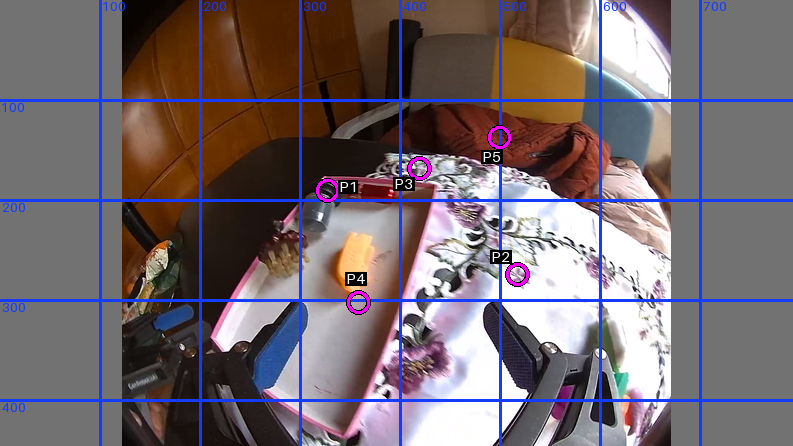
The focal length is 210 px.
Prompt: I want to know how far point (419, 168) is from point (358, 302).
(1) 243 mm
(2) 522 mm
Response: (1) 243 mm

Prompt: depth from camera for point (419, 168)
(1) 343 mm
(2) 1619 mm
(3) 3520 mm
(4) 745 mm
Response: (1) 343 mm

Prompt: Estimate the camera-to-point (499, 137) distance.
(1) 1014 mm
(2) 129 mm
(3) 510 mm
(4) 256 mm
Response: (3) 510 mm

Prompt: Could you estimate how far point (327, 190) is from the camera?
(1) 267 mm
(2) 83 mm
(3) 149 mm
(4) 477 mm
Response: (1) 267 mm

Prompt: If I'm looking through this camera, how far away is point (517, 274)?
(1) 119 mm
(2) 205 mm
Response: (2) 205 mm

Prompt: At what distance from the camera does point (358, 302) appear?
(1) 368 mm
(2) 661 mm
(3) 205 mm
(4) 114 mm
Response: (3) 205 mm

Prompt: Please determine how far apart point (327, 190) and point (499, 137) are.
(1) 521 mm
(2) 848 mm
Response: (1) 521 mm

